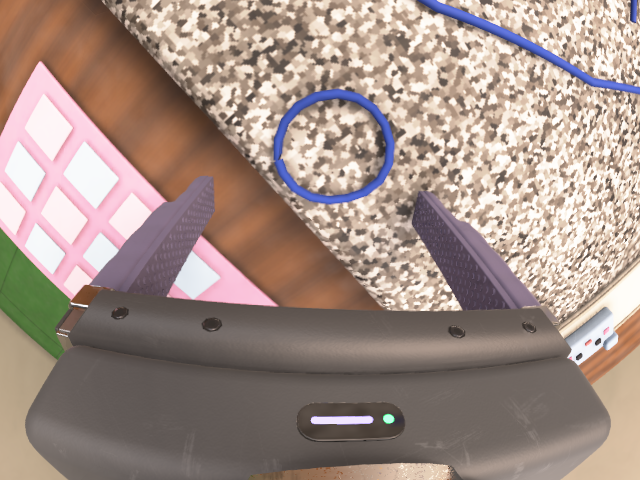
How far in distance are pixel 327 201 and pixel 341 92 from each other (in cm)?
6.6

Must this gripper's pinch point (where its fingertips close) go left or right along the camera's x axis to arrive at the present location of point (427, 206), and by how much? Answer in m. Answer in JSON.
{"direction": "right", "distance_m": 0.065}

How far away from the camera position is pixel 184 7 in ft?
0.469

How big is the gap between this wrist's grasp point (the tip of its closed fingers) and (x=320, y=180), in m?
0.013

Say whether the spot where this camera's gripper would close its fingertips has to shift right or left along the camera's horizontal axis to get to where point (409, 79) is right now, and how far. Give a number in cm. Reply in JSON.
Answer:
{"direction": "right", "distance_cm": 5.4}

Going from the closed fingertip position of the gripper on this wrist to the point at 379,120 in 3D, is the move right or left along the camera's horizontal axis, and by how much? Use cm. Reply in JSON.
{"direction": "right", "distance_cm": 3.6}

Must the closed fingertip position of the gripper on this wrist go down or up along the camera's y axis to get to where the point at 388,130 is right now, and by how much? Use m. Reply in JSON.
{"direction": "up", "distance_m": 0.037}

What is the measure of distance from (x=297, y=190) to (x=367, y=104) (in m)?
0.064

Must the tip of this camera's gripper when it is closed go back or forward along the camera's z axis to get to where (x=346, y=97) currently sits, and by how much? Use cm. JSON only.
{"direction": "back", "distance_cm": 3.9}

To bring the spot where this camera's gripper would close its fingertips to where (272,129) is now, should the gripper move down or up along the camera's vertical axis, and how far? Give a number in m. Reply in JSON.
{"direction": "up", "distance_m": 0.038}

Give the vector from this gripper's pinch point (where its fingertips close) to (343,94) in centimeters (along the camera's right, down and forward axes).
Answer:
(1.5, -5.2, -4.1)

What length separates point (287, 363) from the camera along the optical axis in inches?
2.51

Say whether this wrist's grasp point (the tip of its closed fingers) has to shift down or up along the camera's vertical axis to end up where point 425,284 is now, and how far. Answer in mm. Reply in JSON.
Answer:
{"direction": "down", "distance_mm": 59}

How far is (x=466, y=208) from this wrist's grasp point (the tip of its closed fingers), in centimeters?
10.4

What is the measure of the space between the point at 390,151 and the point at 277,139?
65 millimetres

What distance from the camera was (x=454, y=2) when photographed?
0.148 meters

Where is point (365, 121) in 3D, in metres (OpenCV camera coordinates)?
(0.026, -0.069, 0.183)

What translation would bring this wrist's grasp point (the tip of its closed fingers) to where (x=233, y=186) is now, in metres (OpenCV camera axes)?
(-0.064, -0.016, 0.040)

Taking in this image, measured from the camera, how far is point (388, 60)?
0.166m

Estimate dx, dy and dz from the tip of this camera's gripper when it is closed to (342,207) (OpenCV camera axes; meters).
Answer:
(0.017, 0.005, 0.002)
